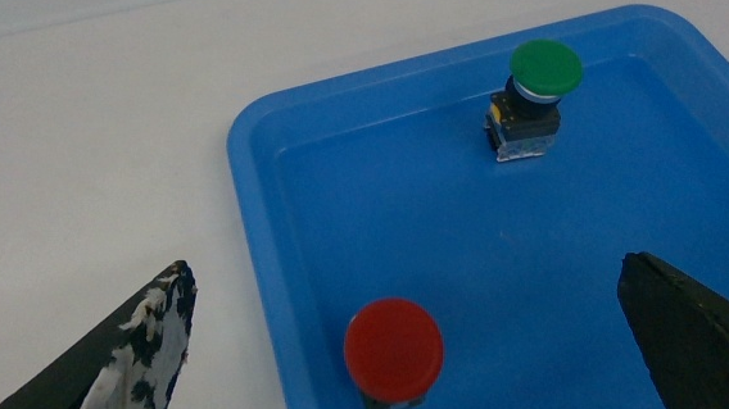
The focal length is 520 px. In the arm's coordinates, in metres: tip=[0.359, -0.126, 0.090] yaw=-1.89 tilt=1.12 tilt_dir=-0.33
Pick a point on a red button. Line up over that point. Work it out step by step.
Red button: pixel (394, 345)
Where the gripper would land: (393, 390)
Offset right in the image ≈ 0.001 m
Offset up in the image ≈ 0.016 m
Image right, in the arm's axes = (cos(yaw), sin(yaw)) = (cos(-1.89), sin(-1.89)) = (-0.314, -0.949)
Image up, in the arm's axes = (-sin(yaw), cos(yaw)) = (0.949, -0.314)
Move = offset right × image right + offset up × image up = 0.001 × (-0.314, -0.949) + 0.016 × (0.949, -0.314) = (0.015, -0.006) m
New position = tip + move = (0.359, -0.126) + (0.015, -0.006) = (0.374, -0.132) m
Distance to move = √(0.015² + (-0.006)²) = 0.016 m
Lined up before moving (within 0.02 m)? 0.016 < 0.02, so yes
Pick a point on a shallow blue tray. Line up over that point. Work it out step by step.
Shallow blue tray: pixel (374, 189)
Where the gripper would land: (393, 390)
Offset right in the image ≈ -0.003 m
Offset up in the image ≈ 0.130 m
Image right, in the arm's axes = (cos(yaw), sin(yaw)) = (cos(-1.89), sin(-1.89)) = (-0.314, -0.949)
Image up, in the arm's axes = (-sin(yaw), cos(yaw)) = (0.949, -0.314)
Move = offset right × image right + offset up × image up = -0.003 × (-0.314, -0.949) + 0.130 × (0.949, -0.314) = (0.124, -0.038) m
New position = tip + move = (0.359, -0.126) + (0.124, -0.038) = (0.483, -0.164) m
Distance to move = √(0.124² + (-0.038)²) = 0.130 m
Lined up before moving (within 0.02 m)? 0.130 ≥ 0.02, so no
